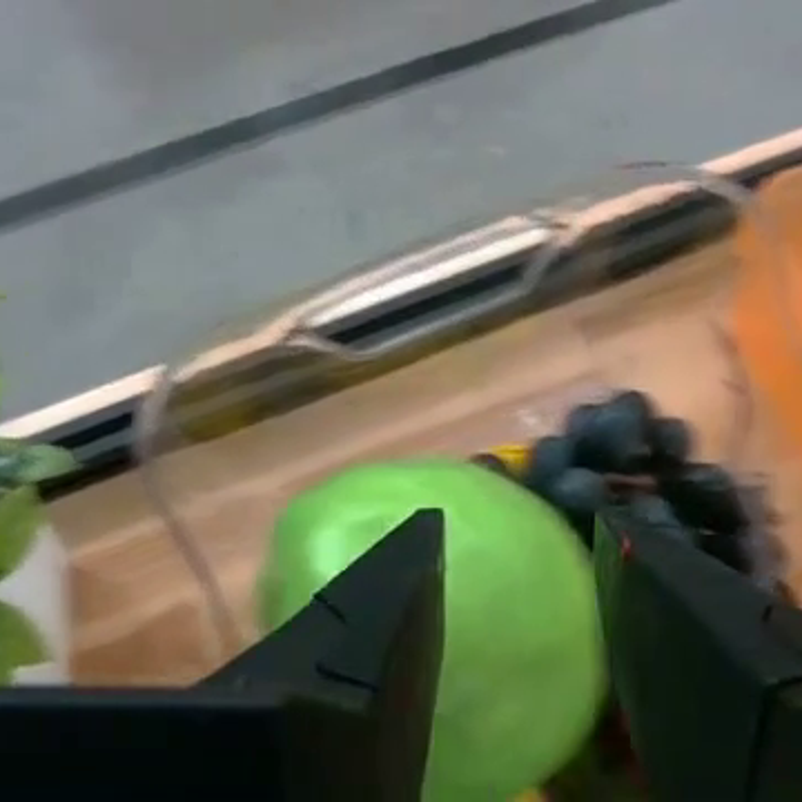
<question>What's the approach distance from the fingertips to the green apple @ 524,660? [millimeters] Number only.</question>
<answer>18</answer>
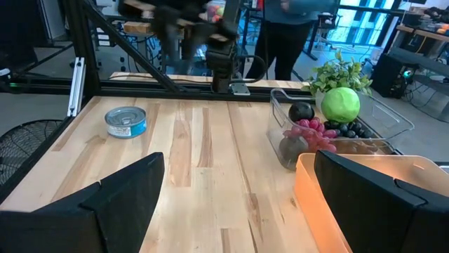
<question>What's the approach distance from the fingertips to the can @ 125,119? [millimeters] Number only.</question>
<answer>368</answer>
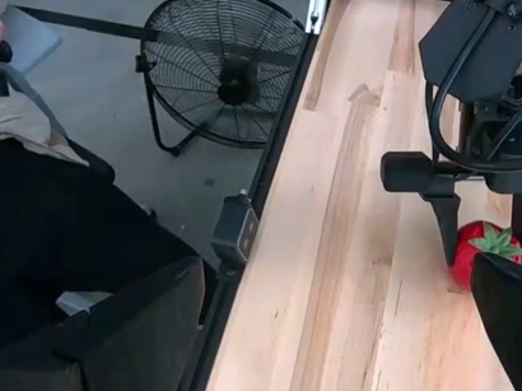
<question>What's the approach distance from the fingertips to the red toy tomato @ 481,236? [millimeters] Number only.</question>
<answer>236</answer>
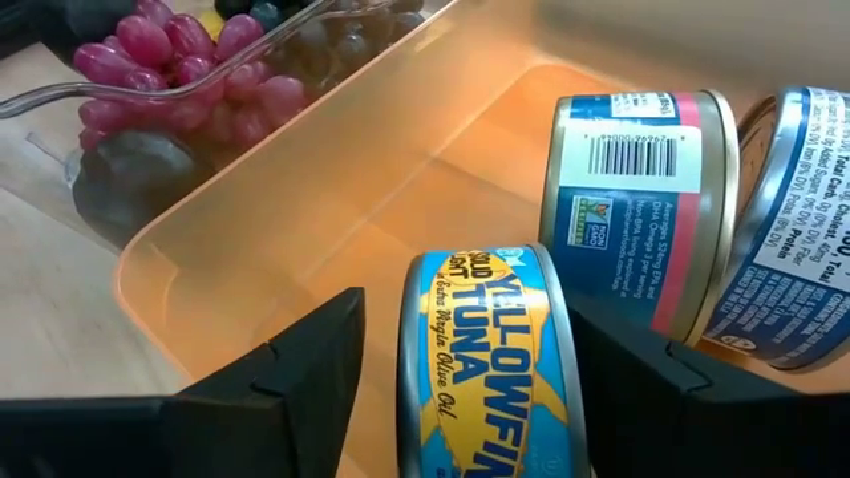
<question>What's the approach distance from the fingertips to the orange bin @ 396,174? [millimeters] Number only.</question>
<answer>110</answer>
